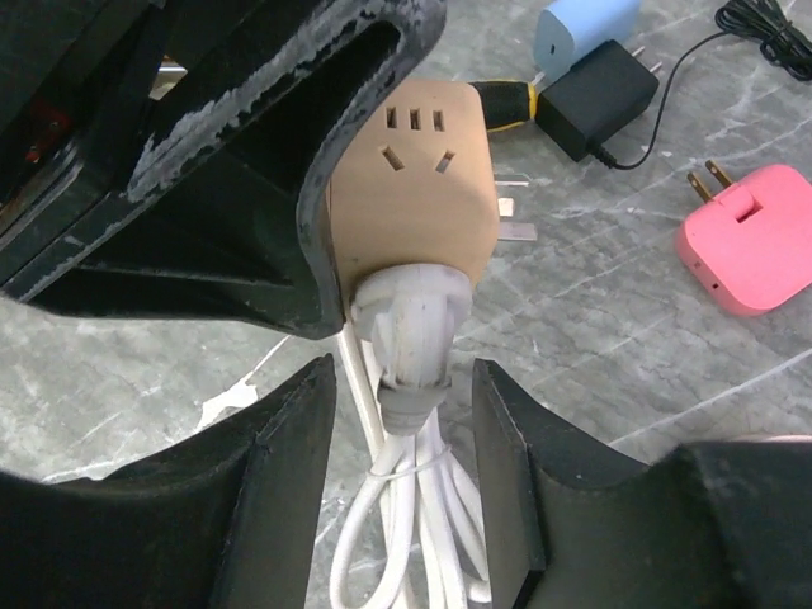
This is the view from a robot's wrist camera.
- Would taping a card over the right half of the image leave the pink square adapter mostly uncovered?
a) yes
b) no
- b
- From the camera's view, the space between the pink square adapter and the plug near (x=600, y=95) lies on which side of the plug, right or left?
a) right
b) left
- a
- Splitting the image down the middle, would the right piece hold more or less of the plug than the left piece?
a) more
b) less
- a
